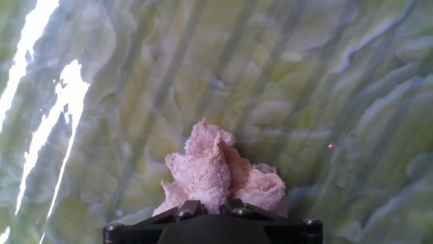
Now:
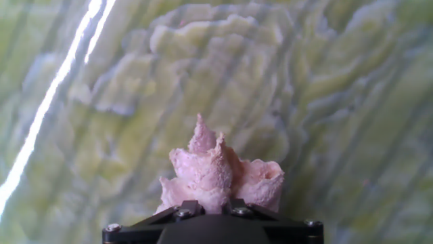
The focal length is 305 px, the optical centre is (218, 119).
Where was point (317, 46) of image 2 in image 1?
out of view
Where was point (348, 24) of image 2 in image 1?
out of view
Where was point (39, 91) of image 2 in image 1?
out of view
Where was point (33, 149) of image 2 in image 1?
out of view
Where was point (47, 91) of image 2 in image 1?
out of view
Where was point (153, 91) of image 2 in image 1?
out of view
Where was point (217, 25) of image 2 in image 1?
out of view
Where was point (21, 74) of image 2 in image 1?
out of view
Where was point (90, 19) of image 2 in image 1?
out of view
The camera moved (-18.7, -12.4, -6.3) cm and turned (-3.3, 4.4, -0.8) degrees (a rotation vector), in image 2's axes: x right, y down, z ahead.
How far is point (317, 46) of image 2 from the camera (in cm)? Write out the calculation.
Same point in image 1: out of view, so can't triangulate
Depth by eye ≈ 33.1 cm
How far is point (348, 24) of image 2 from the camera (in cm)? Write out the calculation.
Same point in image 1: out of view, so can't triangulate
Depth by eye ≈ 32.5 cm
